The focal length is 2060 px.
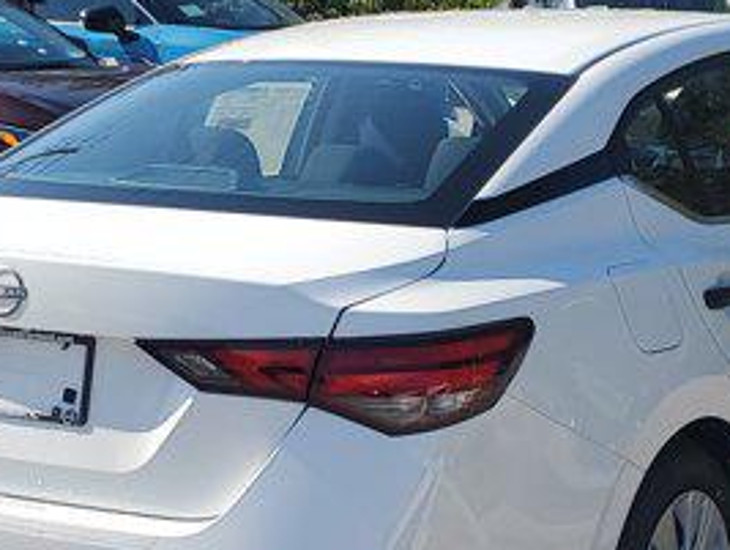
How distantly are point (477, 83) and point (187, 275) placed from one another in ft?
3.57

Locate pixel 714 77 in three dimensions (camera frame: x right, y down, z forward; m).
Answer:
(0.87, -0.49, 5.11)

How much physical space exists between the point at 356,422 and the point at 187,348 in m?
0.36

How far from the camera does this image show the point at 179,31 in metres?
14.7

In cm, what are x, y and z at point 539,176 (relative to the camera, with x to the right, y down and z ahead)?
(37, -21, 437)

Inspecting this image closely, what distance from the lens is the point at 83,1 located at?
50.6ft

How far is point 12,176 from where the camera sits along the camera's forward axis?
15.8ft

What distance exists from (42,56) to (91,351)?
785 cm

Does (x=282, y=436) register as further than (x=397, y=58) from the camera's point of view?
No

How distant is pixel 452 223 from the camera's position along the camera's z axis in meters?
4.18

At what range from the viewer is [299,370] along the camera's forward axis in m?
3.80

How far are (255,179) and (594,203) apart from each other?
2.48 feet

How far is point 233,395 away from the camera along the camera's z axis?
151 inches

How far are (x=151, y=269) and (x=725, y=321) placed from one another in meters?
1.38

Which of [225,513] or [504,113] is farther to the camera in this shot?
[504,113]

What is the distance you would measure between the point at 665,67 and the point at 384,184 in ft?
2.92

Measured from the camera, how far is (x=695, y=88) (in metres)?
5.00

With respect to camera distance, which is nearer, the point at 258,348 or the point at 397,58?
the point at 258,348

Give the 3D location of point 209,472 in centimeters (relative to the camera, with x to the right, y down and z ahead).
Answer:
(-29, 37, 384)

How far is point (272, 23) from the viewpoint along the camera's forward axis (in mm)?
15502

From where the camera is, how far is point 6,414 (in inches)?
160
